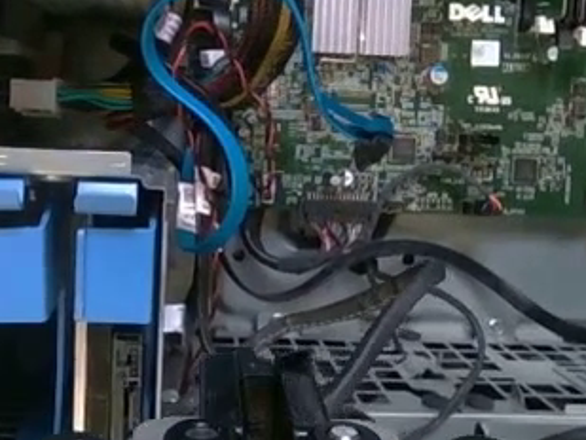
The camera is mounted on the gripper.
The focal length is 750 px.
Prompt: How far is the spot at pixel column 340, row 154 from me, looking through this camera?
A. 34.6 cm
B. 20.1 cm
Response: A

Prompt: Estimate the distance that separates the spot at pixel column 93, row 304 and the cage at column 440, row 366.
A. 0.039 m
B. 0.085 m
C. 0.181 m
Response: C

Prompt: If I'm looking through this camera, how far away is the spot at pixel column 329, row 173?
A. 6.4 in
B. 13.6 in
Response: B

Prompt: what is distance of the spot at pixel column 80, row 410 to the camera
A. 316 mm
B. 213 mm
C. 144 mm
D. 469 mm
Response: B

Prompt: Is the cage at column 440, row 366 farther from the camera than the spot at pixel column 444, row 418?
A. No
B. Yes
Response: B

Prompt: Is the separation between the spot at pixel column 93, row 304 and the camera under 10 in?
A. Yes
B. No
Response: A

